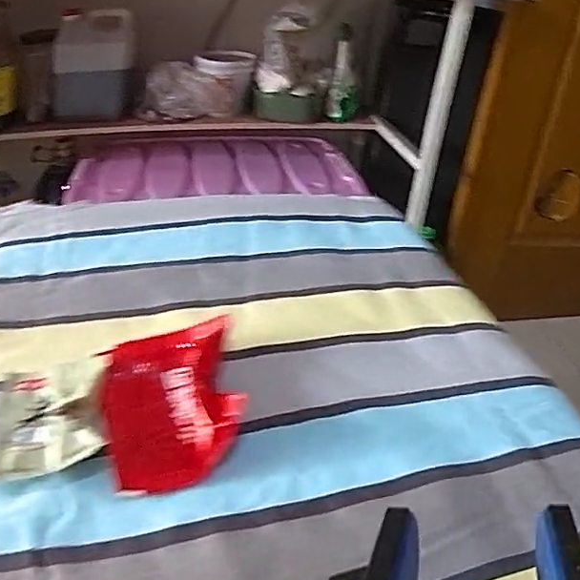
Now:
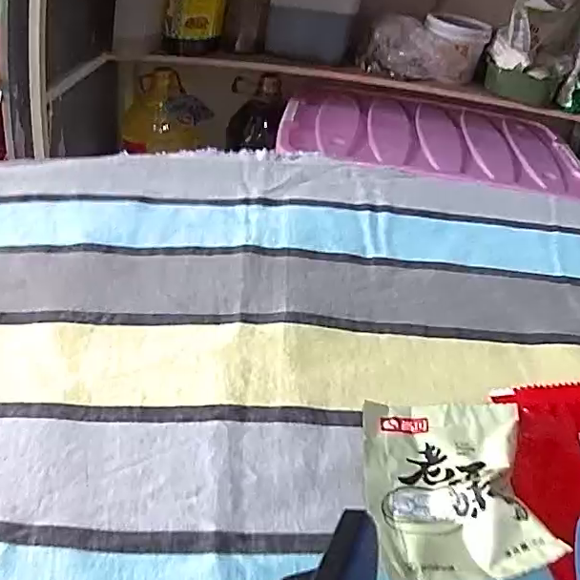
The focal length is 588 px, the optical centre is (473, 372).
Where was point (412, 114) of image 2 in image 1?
[191, 153]
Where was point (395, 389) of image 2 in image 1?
[33, 362]
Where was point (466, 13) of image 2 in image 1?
[235, 47]
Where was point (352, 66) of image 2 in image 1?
[131, 117]
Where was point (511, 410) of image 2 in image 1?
[106, 360]
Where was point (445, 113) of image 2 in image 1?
[224, 145]
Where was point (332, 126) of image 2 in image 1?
[115, 178]
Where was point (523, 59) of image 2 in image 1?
[285, 80]
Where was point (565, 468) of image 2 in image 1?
[141, 398]
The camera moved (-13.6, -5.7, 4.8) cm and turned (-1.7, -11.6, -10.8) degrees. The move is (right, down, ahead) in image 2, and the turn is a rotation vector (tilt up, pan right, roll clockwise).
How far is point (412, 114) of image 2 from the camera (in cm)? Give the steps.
In image 1: (191, 153)
Lens distortion: too large to triangulate
Estimated depth ≈ 102.1 cm
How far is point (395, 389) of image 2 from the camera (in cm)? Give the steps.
In image 1: (33, 362)
Lens distortion: too large to triangulate
Estimated depth ≈ 22.9 cm
